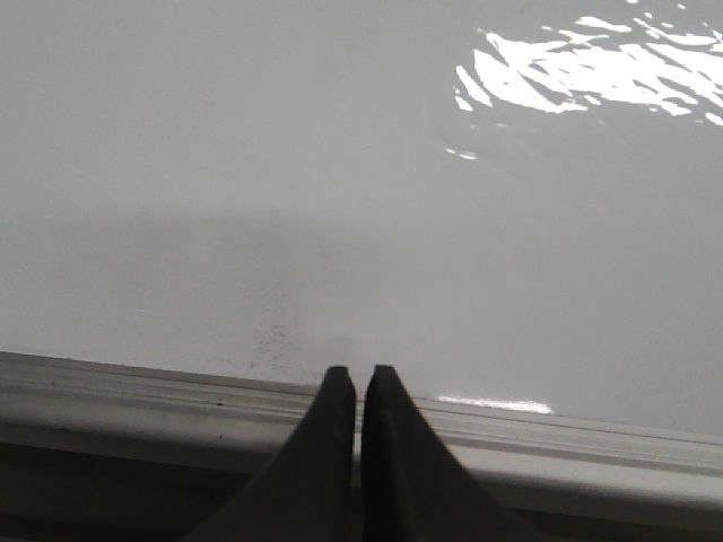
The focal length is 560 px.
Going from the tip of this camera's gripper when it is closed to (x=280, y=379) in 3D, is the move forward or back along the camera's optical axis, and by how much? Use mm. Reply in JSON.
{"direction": "forward", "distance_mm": 49}

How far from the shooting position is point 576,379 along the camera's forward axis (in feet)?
0.52

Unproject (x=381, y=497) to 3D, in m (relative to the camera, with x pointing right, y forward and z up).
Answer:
(0.003, 0.080, -0.036)

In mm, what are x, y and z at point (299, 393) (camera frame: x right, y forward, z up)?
(-18, 164, -43)

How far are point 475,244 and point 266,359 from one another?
7.1 centimetres

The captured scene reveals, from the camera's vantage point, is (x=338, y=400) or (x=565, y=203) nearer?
(x=338, y=400)

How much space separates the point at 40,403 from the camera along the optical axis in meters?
0.16

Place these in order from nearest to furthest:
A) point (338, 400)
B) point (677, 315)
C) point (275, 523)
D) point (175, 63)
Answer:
1. point (275, 523)
2. point (338, 400)
3. point (677, 315)
4. point (175, 63)

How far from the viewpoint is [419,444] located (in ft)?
0.27

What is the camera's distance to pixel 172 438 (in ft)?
0.50

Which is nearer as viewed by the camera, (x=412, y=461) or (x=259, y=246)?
(x=412, y=461)

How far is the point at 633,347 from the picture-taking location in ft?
0.52

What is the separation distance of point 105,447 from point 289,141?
0.10m

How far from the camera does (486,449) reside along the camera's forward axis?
15.6 cm

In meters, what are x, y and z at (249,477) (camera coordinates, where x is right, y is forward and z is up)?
(-0.031, 0.152, -0.062)

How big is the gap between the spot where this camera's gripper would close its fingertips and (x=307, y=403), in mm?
48

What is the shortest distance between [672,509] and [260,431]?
0.11 metres

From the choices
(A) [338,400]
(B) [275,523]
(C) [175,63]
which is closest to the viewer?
(B) [275,523]

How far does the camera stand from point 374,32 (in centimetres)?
17.9

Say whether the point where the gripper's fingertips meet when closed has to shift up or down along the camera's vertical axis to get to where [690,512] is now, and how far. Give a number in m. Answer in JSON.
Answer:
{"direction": "down", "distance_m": 0.038}

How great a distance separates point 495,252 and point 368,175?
45mm

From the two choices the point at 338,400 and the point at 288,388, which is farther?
the point at 288,388

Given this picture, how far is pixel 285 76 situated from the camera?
0.585 ft

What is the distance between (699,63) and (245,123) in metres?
0.14

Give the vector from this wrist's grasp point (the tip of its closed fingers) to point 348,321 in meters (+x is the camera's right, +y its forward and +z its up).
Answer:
(-0.004, 0.050, 0.011)

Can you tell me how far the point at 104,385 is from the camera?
6.44 inches
